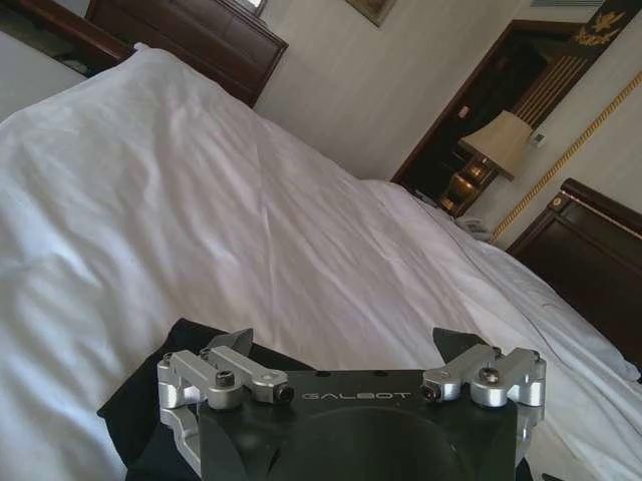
Need depth of point (70, 161) from the camera. In cm, please. No need to be exact.
about 52 centimetres
Tell me which of point (150, 59) and point (351, 298) is more distant from the lens.
point (150, 59)
Please report the distance between the lens and point (327, 343). In cm, please. No need to be exact.
about 56 centimetres
How far is point (62, 458) from where the picture was taken, in cm? No need to be exact.
about 25 centimetres
Does point (624, 48) appear deeper in the image than point (170, 86)? Reply YES or NO.
YES
